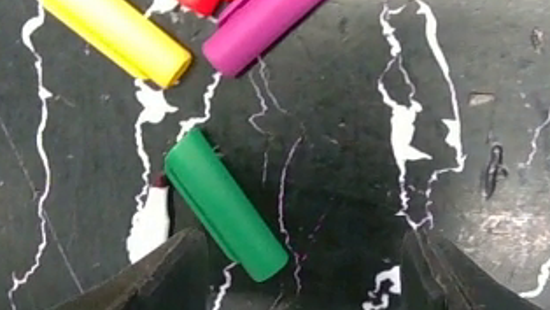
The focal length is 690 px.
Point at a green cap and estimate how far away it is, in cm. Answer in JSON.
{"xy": [195, 172], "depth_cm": 17.0}
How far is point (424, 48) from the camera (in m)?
0.172
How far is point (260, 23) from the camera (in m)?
0.163
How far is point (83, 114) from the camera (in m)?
0.179
